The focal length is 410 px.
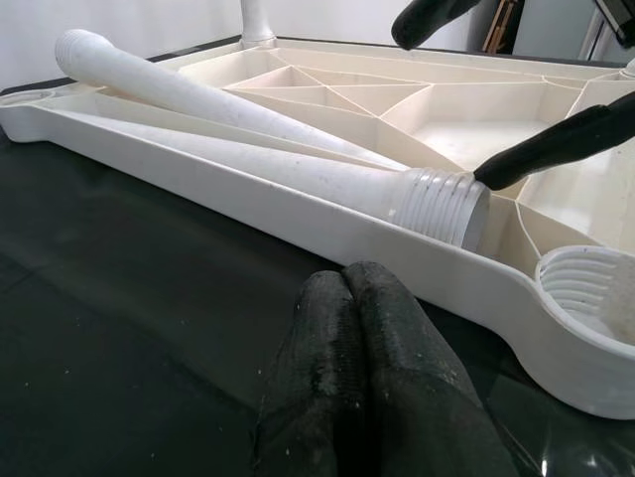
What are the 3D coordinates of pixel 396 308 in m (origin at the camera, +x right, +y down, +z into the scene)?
(0.013, 0.013, 0.071)

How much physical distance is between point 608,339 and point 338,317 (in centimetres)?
10.1

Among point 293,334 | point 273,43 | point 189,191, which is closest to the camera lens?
point 293,334

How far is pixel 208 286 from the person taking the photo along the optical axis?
203 mm

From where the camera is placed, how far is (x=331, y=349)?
0.207 ft

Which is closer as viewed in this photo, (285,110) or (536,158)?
(536,158)

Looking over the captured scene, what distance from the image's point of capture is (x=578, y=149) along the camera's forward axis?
15.2 centimetres

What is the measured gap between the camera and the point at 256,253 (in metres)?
0.224

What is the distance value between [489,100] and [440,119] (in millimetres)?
46

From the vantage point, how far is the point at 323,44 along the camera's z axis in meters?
0.541

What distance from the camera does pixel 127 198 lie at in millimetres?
285

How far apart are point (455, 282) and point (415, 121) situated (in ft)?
0.695

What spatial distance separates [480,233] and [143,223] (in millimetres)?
200

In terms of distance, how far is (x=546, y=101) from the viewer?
350 millimetres

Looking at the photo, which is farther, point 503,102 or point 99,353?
point 503,102

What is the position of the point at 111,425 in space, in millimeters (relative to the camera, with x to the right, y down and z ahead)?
(-74, 68, 143)

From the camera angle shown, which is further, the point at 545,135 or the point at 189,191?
the point at 189,191

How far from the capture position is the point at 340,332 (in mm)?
67

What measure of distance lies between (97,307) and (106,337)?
0.023 meters

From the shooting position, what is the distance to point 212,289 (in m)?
0.201

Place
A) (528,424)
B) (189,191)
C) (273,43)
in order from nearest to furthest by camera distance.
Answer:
(528,424)
(189,191)
(273,43)

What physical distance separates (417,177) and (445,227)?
0.100 ft

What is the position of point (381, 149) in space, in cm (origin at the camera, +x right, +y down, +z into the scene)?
(4.4, -6.2, 29.1)
